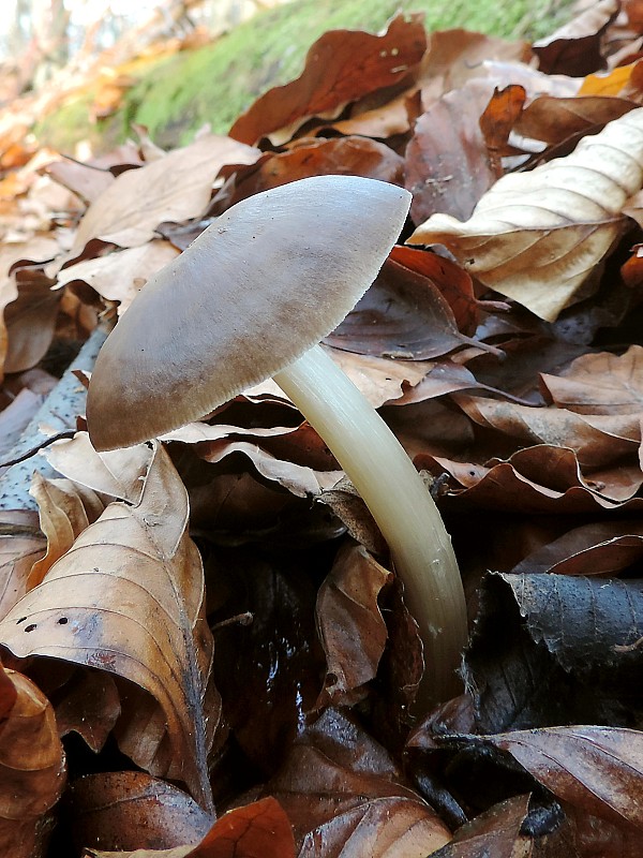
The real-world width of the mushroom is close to 64 mm.
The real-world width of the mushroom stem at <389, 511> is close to 11 mm.
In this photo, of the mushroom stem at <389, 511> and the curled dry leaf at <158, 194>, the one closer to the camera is the mushroom stem.
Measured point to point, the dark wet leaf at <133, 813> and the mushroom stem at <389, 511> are 66 mm apart.
